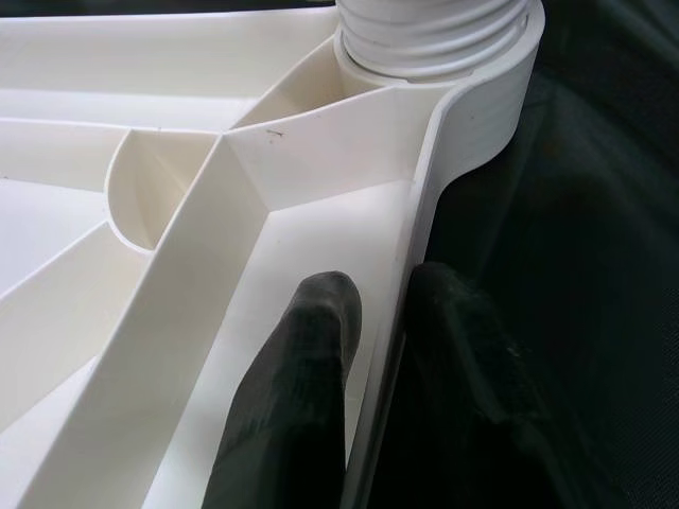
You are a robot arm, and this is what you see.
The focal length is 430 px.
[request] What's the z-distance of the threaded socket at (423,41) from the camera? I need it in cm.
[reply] 9.9 cm
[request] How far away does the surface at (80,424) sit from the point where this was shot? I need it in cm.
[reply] 9.2 cm
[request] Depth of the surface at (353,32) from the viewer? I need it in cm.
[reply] 10.5 cm
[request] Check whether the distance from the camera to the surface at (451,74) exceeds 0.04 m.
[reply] yes
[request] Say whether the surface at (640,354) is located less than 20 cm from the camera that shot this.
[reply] yes
